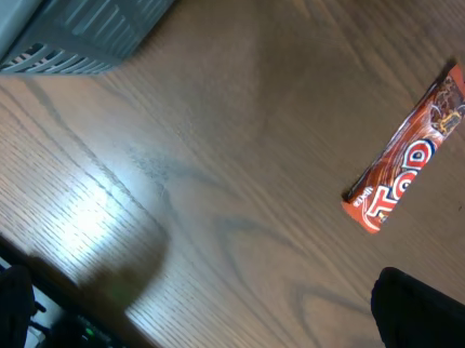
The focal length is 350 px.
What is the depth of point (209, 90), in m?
0.363
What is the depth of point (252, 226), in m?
0.380
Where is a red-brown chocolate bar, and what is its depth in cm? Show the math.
Position in the image: (448, 103)
Edges: (356, 219), (464, 83)
Apparent size = √((464 - 356)² + (219 - 83)²) = 174 px
True size ≈ 17.6 cm
Distance from the camera = focal length × true size / apparent size = 350 × 17.6 / 174 = 35.4 cm
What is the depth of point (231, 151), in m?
0.370
